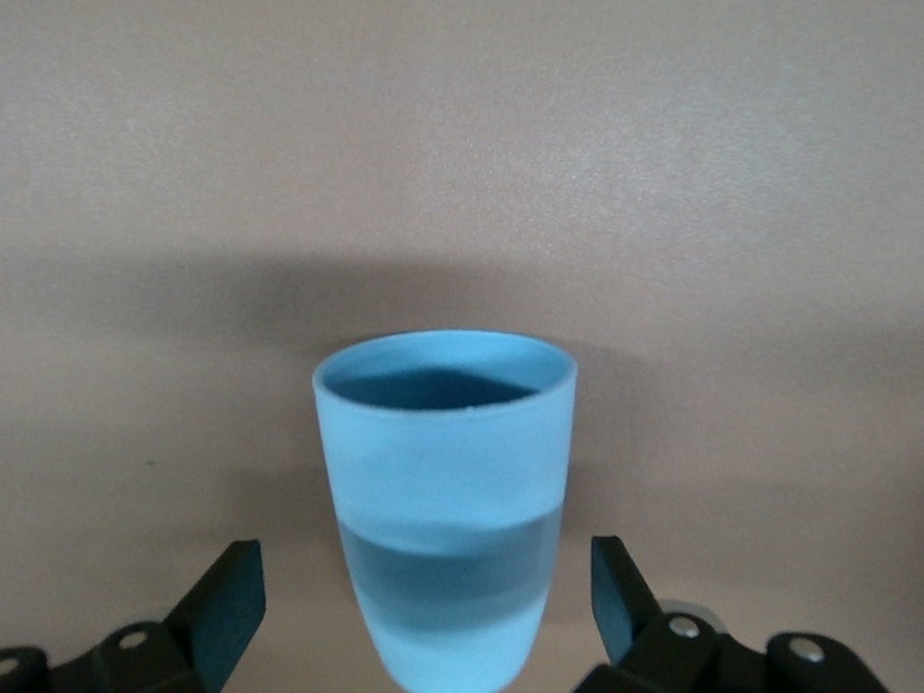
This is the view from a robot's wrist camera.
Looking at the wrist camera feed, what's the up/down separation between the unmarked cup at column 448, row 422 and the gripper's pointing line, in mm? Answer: 39 mm up.
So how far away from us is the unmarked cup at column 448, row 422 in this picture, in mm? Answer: 159 mm.
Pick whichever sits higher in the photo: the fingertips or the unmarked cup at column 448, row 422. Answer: The unmarked cup at column 448, row 422.
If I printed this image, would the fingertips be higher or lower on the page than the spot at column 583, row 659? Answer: Higher.
